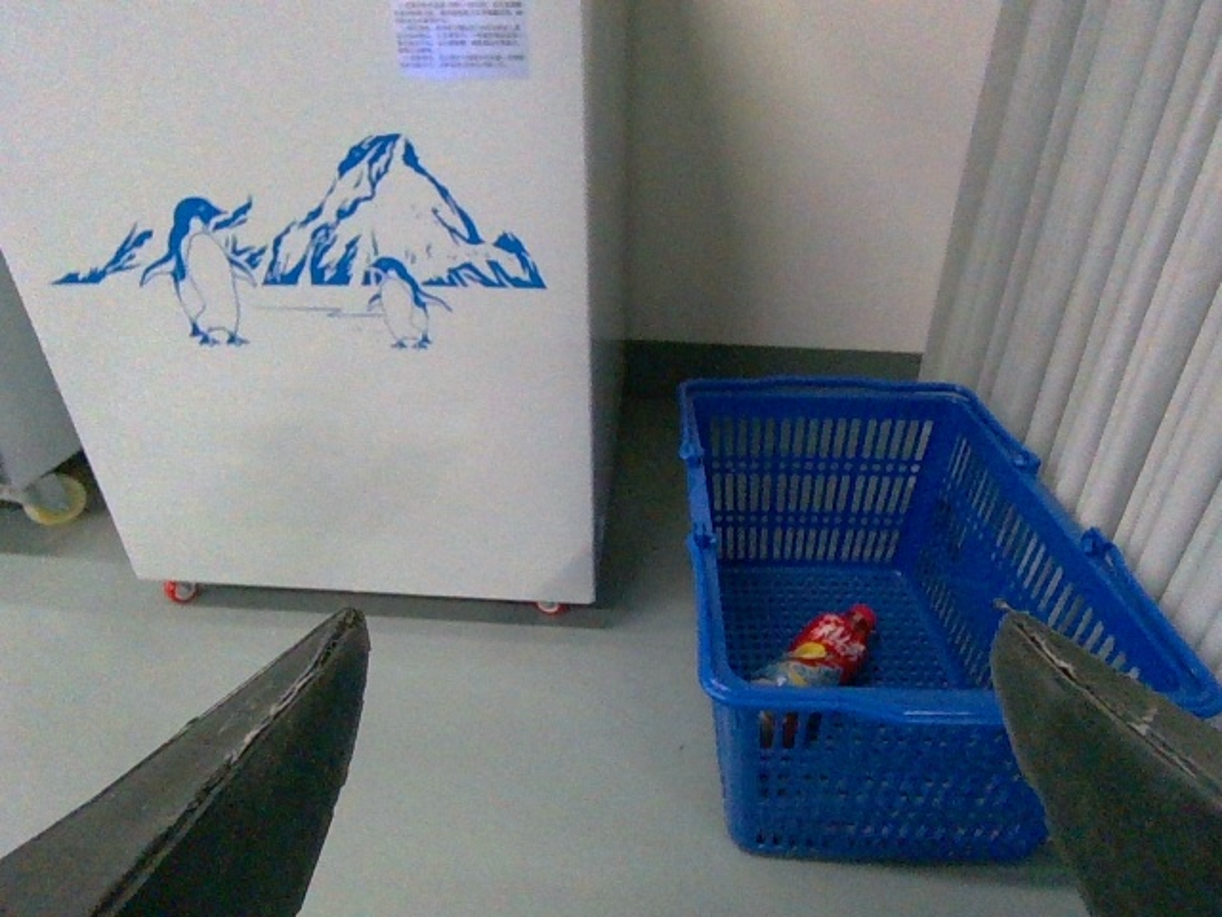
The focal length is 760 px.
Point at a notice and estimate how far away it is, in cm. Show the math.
Position in the image: (463, 33)
Edges: (396, 40), (527, 40)
Span in pixels = 527 - 396 = 131 px
True span ~ 9.6 cm
Distance = focal length * true span / span in pixels = 760 * 9.6 / 131 = 55.7 cm
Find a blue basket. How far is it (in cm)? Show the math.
Position in the image: (877, 784)
Edges: (697, 630), (1154, 602)
Span in pixels = sqrt((1154 - 697)**2 + (630 - 602)**2) = 458 px
True span ~ 32.9 cm
Distance = focal length * true span / span in pixels = 760 * 32.9 / 458 = 54.6 cm
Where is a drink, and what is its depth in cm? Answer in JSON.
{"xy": [825, 646], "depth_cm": 76.1}
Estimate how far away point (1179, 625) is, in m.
0.565
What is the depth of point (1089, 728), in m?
0.082
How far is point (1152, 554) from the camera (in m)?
0.583
